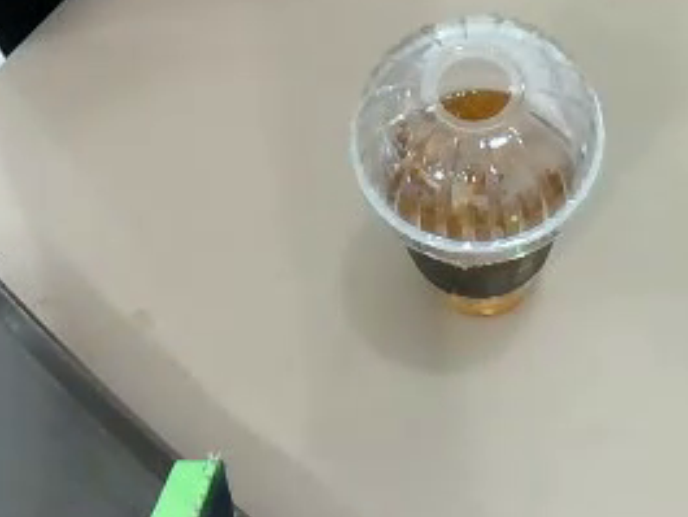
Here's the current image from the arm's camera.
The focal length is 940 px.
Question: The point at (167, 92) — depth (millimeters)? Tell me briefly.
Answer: The point at (167, 92) appears at a camera distance of 528 millimeters.

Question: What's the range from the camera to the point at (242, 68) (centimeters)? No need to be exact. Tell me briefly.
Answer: The point at (242, 68) appears at a camera distance of 52 centimeters.

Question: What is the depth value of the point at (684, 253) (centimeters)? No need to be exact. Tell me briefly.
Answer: In camera coordinates, the point at (684, 253) has a depth of 46 centimeters.

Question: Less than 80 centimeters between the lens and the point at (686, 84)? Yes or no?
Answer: Yes

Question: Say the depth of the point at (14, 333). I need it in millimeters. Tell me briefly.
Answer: The point at (14, 333) has a depth from the camera of 490 millimeters.

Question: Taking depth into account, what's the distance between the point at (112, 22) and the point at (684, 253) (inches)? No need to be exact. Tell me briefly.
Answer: distance from the point at (112, 22) to the point at (684, 253) is roughly 14 inches

